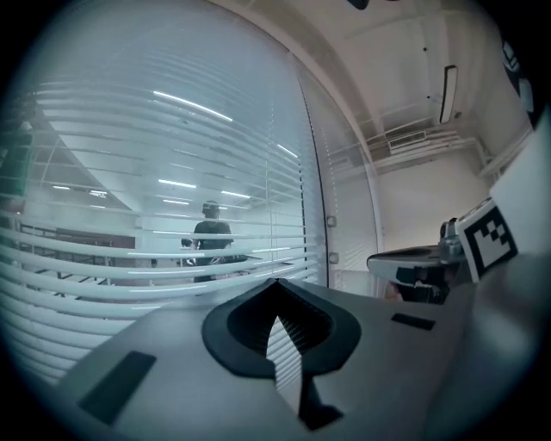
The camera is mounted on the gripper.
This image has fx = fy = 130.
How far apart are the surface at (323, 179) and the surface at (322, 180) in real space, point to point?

9 mm

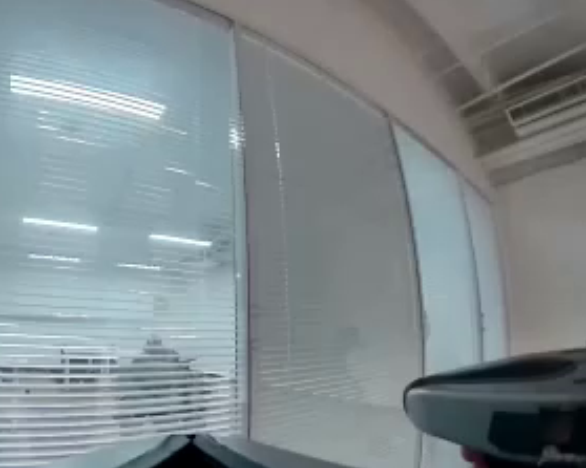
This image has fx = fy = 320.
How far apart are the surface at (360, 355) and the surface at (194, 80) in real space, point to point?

1106 mm

